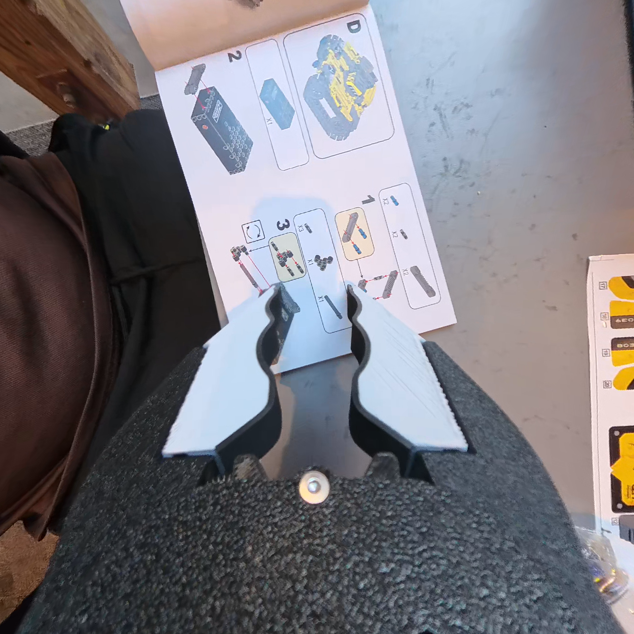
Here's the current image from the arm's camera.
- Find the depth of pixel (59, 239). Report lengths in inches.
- ~8.7 in.
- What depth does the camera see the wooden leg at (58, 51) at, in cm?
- ~58.7 cm.
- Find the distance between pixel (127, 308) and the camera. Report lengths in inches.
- ~9.8 in.
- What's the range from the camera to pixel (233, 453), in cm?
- ~6.4 cm.
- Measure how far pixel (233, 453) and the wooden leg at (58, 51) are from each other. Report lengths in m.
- ~0.979 m.
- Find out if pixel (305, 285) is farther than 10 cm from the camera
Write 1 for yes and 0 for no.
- 1
